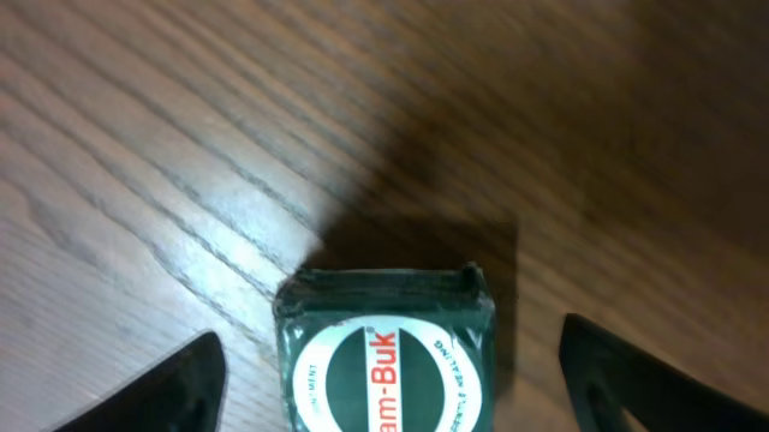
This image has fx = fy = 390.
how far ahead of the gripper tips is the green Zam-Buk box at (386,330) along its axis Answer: Approx. 0.5 inches.
